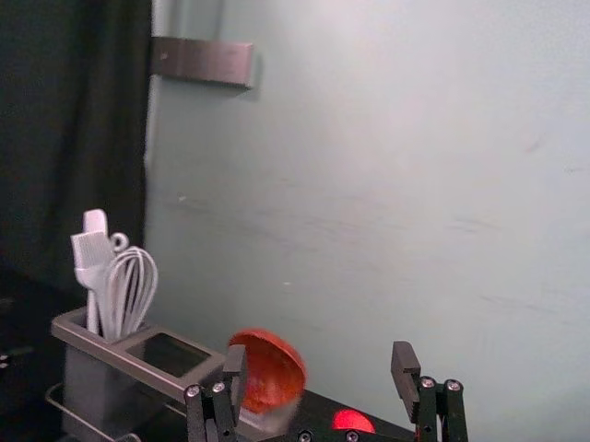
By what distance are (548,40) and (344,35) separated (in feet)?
1.221

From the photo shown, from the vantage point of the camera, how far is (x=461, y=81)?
695 millimetres

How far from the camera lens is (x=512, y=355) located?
73.7cm

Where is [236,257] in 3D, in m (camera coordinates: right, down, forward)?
(-0.145, 0.090, 0.916)

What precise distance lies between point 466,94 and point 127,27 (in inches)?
30.34

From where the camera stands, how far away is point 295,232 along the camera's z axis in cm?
85.4

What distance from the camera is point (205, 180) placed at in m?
0.916

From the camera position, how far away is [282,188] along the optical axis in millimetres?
849

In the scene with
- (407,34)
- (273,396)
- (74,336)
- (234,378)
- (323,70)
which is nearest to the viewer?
(234,378)

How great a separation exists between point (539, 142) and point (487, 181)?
0.112 metres

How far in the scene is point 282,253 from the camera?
872 millimetres

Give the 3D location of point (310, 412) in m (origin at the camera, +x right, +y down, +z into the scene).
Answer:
(0.023, 0.274, 0.516)

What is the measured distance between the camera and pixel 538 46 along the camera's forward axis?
0.646m

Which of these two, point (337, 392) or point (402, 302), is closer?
point (402, 302)

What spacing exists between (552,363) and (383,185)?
19.13 inches

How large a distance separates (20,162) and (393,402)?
0.972 meters

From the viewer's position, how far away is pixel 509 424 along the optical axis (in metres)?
0.757

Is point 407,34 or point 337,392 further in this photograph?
point 337,392

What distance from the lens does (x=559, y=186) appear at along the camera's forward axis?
0.669 metres

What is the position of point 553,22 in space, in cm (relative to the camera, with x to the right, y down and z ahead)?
(45.6, -35.2, 63.4)

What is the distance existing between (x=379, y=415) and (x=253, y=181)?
62.9 centimetres

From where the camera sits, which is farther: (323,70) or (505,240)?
(323,70)

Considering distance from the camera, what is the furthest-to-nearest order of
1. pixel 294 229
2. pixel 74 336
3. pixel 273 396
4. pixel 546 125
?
pixel 294 229, pixel 546 125, pixel 74 336, pixel 273 396
